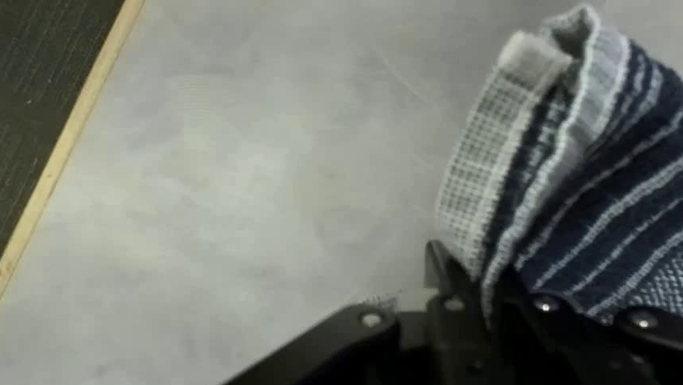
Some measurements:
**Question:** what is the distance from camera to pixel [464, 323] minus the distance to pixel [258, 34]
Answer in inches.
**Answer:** approx. -6.6 inches

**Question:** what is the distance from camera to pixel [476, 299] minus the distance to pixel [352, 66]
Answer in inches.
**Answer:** approx. -5.9 inches

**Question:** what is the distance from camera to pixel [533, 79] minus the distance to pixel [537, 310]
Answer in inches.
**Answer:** approx. 1.0 inches

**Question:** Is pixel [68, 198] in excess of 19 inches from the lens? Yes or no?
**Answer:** no

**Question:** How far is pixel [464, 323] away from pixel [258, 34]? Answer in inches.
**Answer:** approx. 8.2 inches

